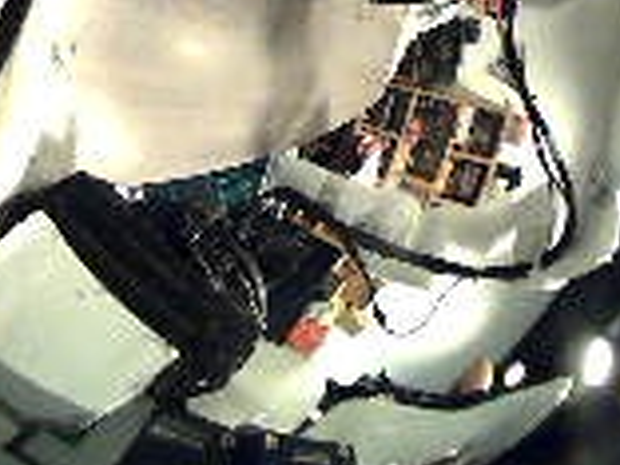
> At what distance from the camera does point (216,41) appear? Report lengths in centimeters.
23.3cm
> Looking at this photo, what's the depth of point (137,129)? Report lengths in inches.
8.7in
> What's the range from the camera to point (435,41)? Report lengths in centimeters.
221.0cm
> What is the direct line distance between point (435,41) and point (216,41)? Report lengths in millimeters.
2593mm
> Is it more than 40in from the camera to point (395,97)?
Yes
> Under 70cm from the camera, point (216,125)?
Yes
